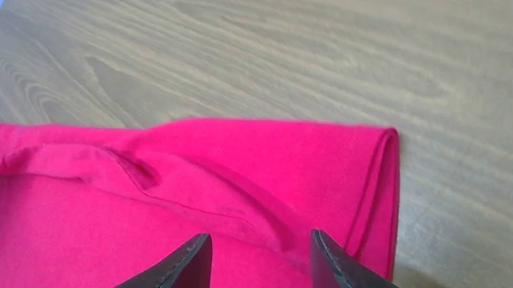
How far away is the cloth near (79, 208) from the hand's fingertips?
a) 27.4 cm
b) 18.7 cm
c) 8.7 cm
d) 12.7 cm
a
